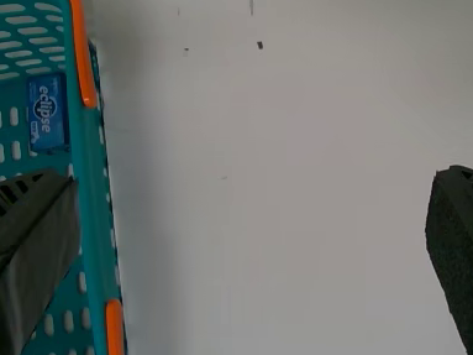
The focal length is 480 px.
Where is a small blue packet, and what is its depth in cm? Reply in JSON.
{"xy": [48, 111], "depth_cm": 48.9}
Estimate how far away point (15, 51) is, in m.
0.452
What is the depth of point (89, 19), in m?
0.385
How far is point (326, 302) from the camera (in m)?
0.346
